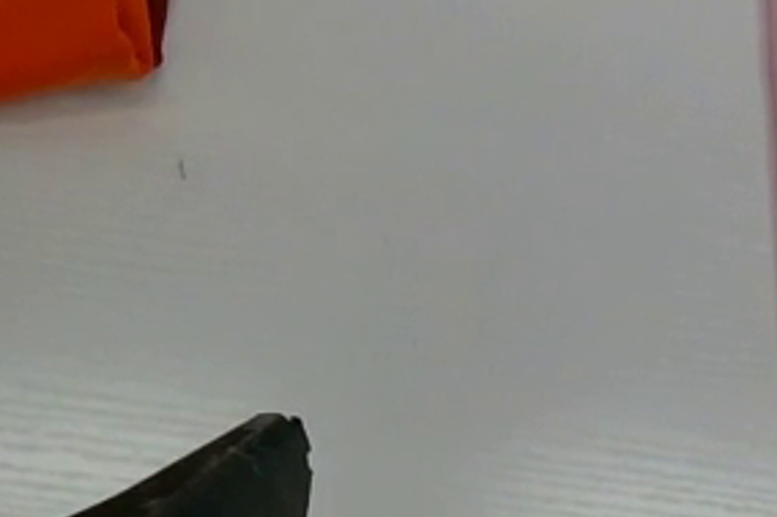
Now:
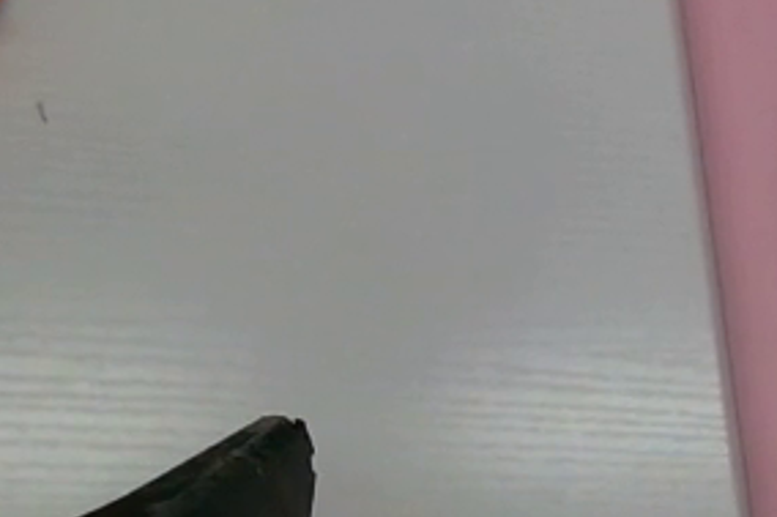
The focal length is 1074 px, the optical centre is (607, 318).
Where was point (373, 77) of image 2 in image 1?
[488, 179]
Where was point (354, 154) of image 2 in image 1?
[463, 246]
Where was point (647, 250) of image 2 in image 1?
[724, 364]
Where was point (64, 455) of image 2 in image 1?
hidden
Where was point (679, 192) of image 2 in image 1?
[759, 314]
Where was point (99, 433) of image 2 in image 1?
hidden
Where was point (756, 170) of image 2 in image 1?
out of view
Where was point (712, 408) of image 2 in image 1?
out of view
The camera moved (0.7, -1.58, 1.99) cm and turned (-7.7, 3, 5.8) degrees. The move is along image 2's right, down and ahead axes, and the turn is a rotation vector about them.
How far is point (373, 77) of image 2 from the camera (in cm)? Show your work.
Match in image 1: (488, 179)
Lens distortion: small
Without the rotation = (488, 179) rotated by (7.7, -3, -5.8) degrees = (405, 44)
Parallax in y = 44 - 77 = -33 px
Pixels from centre = 44 - 318 = -274 px
Depth = (focal length * move down - pixels from centre * move ahead) / parallax = (1074 * (-1.58) - (-274) * 1.99) / (-33) = (-1696.92 - (-545.26)) / (-33) = -1151.66 / (-33) = 34.9 cm
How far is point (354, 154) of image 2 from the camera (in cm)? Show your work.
Match in image 1: (463, 246)
Lens distortion: small
Without the rotation = (463, 246) rotated by (7.7, -3, -5.8) degrees = (388, 116)
Parallax in y = 116 - 154 = -38 px
Pixels from centre = 116 - 318 = -202 px
Depth = (focal length * move down - pixels from centre * move ahead) / parallax = (1074 * (-1.58) - (-202) * 1.99) / (-38) = (-1696.92 - (-401.98)) / (-38) = -1294.94 / (-38) = 34.1 cm
